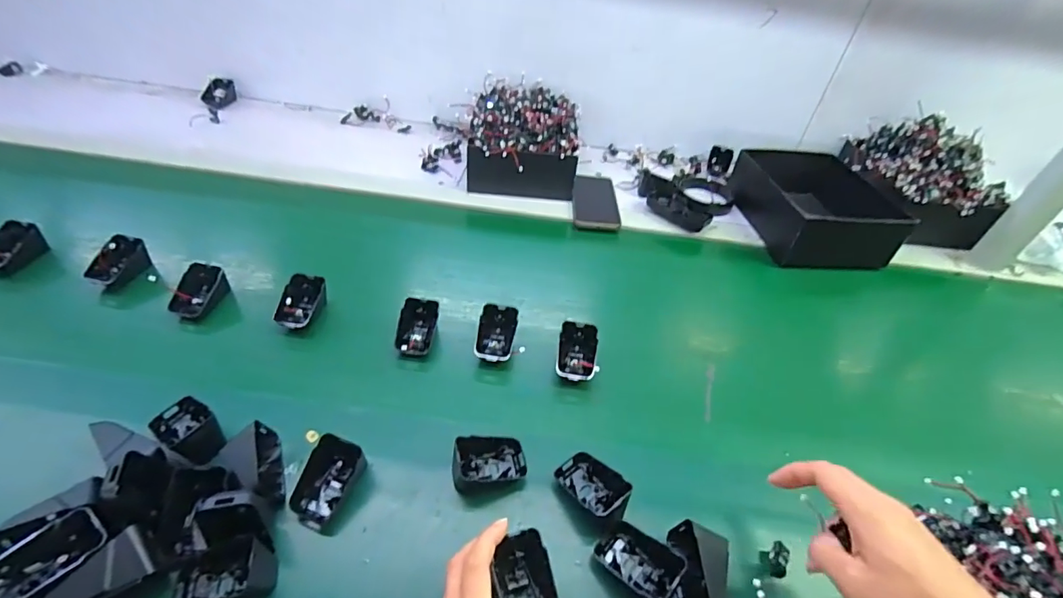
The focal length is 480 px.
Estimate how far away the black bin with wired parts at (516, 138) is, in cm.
83.6
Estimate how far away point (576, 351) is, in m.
0.538
